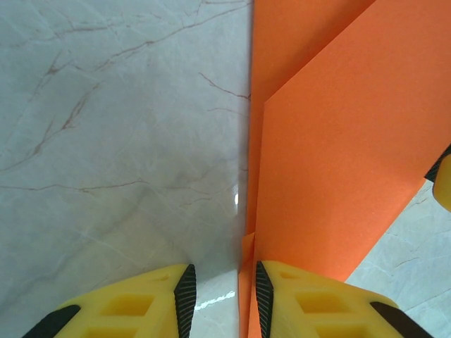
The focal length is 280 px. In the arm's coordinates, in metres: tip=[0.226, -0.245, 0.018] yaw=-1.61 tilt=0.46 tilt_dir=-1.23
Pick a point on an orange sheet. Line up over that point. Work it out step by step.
Orange sheet: pixel (356, 128)
Where the gripper would land: (219, 268)
Gap right in the image ~ 0.054 m
Gap up in the image ~ 0.045 m
Image right, in the arm's axes = (cos(yaw), sin(yaw)) = (cos(-1.61), sin(-1.61)) = (-0.039, -0.999)
Image up, in the arm's axes = (-sin(yaw), cos(yaw)) = (0.999, -0.039)
Move = gap right * image right + gap up * image up = 0.054 * (-0.039, -0.999) + 0.045 * (0.999, -0.039) = (0.043, -0.056) m
Goal = tip + move = (0.226, -0.245) + (0.043, -0.056) = (0.269, -0.301) m
Length of the move = sqrt(0.043**2 + (-0.056)**2) = 0.071 m
Lined up before the move (within 0.02 m)? 0.071 >= 0.02, so no
